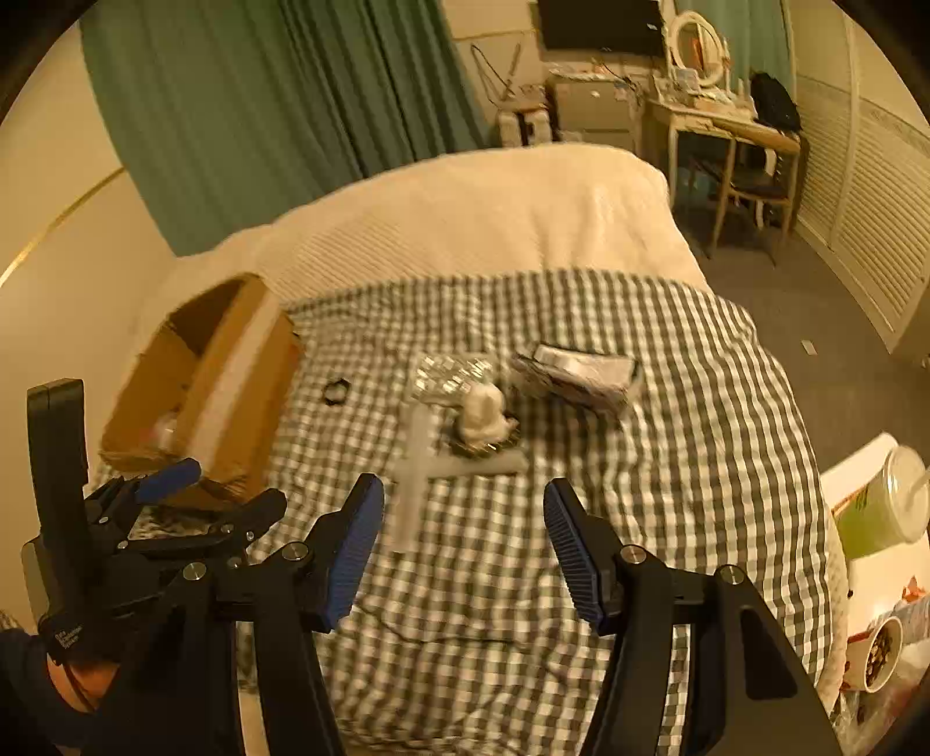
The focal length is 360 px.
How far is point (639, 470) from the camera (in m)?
0.277
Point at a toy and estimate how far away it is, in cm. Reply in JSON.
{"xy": [482, 410], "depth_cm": 32.0}
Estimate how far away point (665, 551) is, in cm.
23.4
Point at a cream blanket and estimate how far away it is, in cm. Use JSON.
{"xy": [493, 221], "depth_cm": 51.0}
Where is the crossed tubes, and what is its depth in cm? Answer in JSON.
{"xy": [415, 470], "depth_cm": 33.5}
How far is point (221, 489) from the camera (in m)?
0.285
